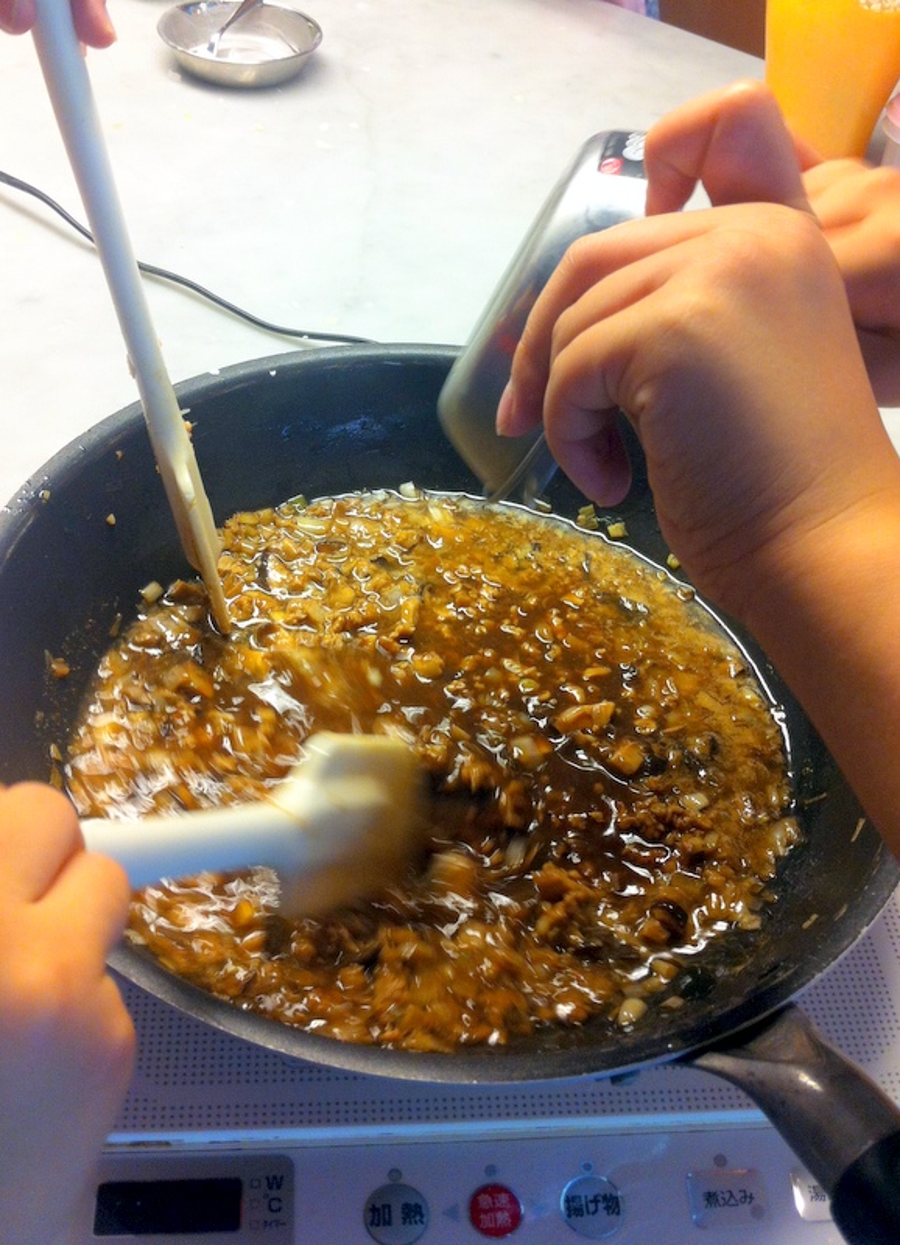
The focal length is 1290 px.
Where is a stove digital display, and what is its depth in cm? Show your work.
Pixel: (168, 1206)
Opposite edges: (95, 1211), (240, 1203)
Size in the image = sqrt((240 - 95)**2 + (1211 - 1203)**2) = 145 px
Physical size ~ 4.0 cm
Depth = focal length * physical size / size in the image = 1290 * 4.0 / 145 = 35.6 cm
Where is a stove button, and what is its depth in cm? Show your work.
Pixel: (726, 1197)
Opposite edges: (689, 1195), (765, 1199)
Size in the image = sqrt((765 - 689)**2 + (1199 - 1195)**2) = 76 px
Physical size ~ 2.1 cm
Depth = focal length * physical size / size in the image = 1290 * 2.1 / 76 = 35.6 cm
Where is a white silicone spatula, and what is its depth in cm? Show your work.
Pixel: (293, 828)
Opposite edges: (87, 847), (418, 803)
Size in the image = sqrt((418 - 87)**2 + (847 - 803)**2) = 334 px
Physical size ~ 9.9 cm
Depth = focal length * physical size / size in the image = 1290 * 9.9 / 334 = 38.2 cm
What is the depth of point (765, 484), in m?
0.33
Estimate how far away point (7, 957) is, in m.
0.28
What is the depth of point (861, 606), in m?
0.33
